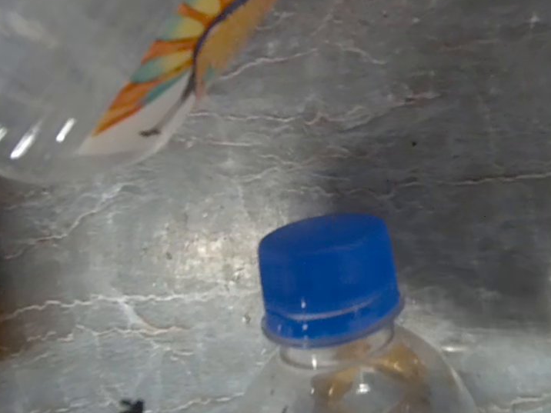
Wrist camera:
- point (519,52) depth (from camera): 11.7 centimetres
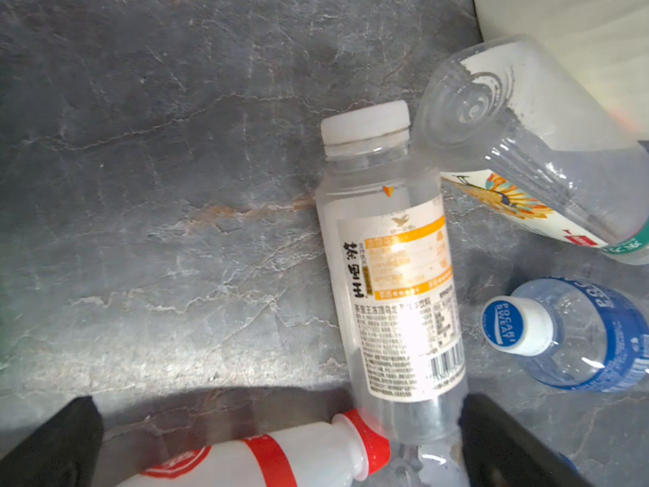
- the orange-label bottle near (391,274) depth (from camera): 16.3 centimetres
